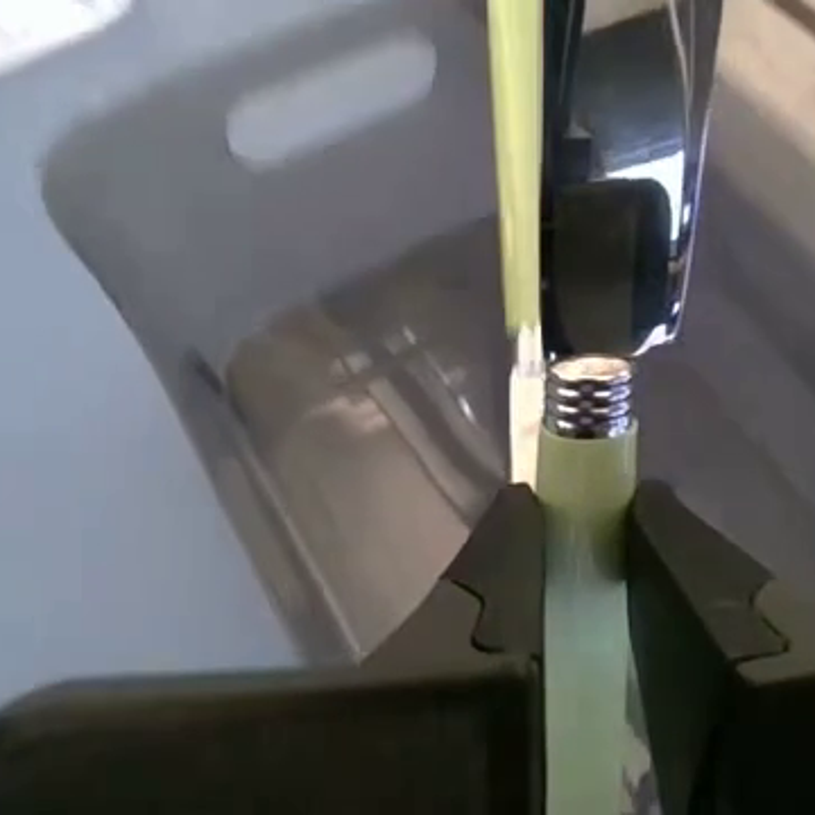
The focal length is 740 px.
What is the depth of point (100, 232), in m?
0.235
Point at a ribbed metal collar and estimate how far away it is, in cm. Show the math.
Location: (589, 401)
Opposite edges: (546, 397), (630, 397)
Span in the image = 630 - 546 = 84 px
Physical span ≈ 1.1 cm
Distance = focal length × physical span / span in the image = 740 × 1.1 / 84 = 9.7 cm
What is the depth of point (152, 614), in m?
0.183
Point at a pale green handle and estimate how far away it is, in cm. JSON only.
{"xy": [571, 481], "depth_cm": 9.5}
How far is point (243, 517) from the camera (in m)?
0.194
